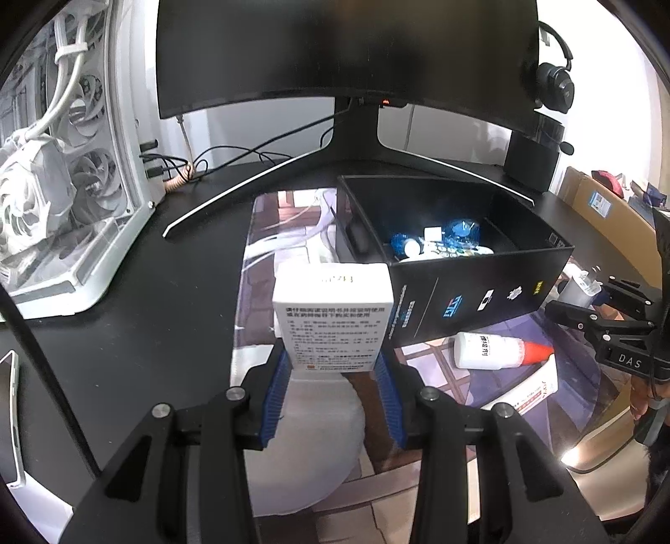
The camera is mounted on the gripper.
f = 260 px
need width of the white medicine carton 4.0 cm
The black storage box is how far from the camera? 13.9 cm
